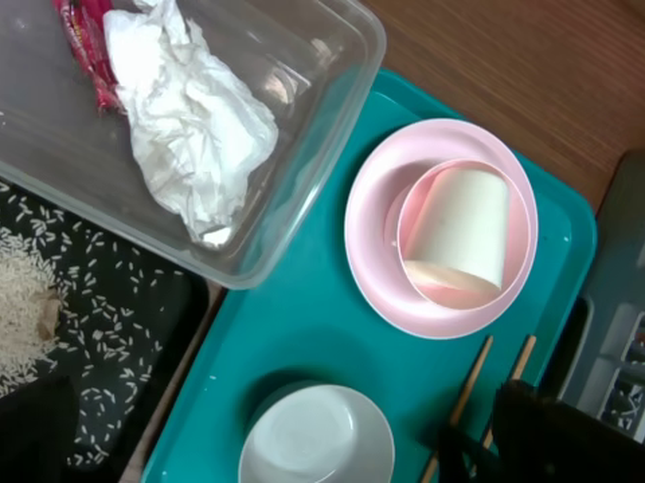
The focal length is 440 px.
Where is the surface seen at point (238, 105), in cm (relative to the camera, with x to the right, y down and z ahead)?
(-5.8, -9.4, 29.7)

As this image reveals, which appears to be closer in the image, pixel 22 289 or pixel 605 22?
pixel 22 289

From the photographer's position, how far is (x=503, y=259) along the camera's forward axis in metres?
0.336

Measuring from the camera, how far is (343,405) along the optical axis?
368mm

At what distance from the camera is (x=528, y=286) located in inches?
17.12

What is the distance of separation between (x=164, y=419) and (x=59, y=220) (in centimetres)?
16.8

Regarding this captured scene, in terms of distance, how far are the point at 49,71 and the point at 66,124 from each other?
3.8cm

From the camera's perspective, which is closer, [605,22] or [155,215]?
[155,215]

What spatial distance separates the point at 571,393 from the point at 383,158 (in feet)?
0.885

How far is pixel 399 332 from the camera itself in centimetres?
39.1

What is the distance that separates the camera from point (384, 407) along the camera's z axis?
38.9 centimetres

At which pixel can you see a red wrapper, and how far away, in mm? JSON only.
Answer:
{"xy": [93, 48], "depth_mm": 267}

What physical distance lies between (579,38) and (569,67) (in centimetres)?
3.2

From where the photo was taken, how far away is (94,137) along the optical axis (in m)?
0.304

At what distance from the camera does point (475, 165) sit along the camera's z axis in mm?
344

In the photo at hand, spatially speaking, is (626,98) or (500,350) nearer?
(500,350)

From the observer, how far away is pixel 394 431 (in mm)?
393

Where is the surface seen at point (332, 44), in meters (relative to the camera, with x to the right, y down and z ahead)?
(0.007, -0.135, 0.301)
